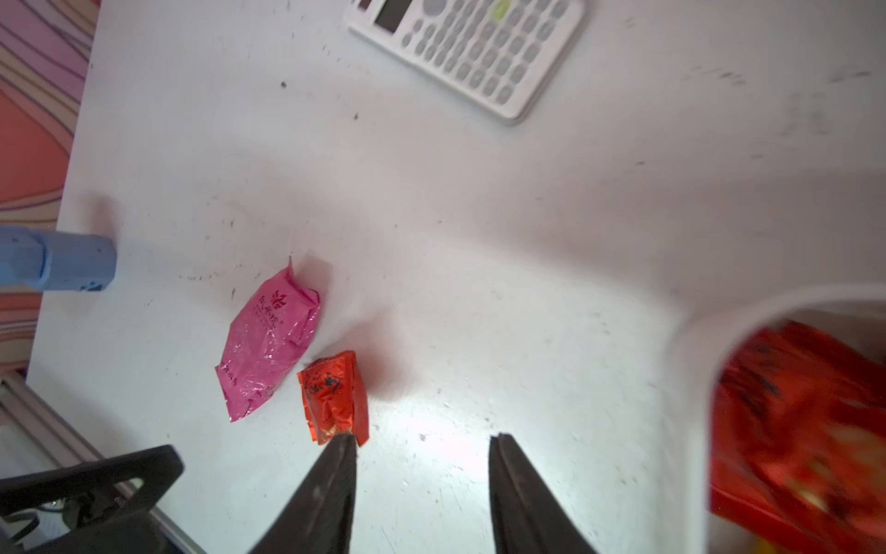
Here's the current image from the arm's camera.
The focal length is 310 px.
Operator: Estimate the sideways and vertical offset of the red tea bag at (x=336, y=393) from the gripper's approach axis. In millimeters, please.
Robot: Left: 65 mm and down: 70 mm.
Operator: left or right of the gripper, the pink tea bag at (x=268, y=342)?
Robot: Left.
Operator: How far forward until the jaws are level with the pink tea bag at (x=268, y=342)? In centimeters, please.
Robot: Approximately 13.1 cm.
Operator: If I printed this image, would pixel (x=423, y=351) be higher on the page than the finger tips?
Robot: Yes.
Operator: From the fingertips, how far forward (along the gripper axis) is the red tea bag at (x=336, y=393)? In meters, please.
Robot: Approximately 0.091 m.
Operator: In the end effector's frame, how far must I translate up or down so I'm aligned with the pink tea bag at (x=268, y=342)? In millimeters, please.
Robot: Down: 62 mm.
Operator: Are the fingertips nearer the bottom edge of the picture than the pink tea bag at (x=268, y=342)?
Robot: Yes.
